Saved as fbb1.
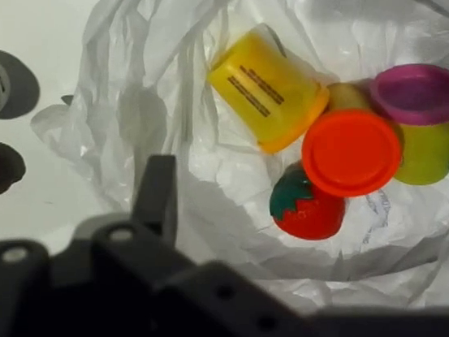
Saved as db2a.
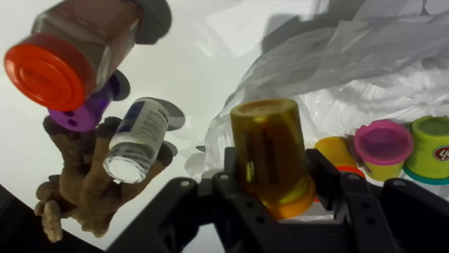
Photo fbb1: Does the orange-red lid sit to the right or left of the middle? right
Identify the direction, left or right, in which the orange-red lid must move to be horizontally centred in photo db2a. right
